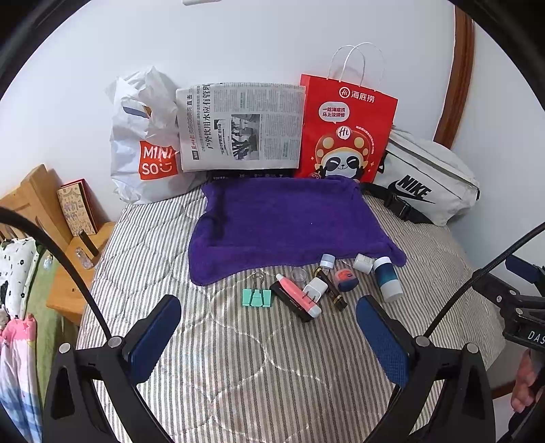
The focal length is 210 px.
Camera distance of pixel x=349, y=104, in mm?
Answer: 370 mm.
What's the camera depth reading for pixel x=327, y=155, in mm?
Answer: 459 mm.
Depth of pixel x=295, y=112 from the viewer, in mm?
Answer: 387 mm.
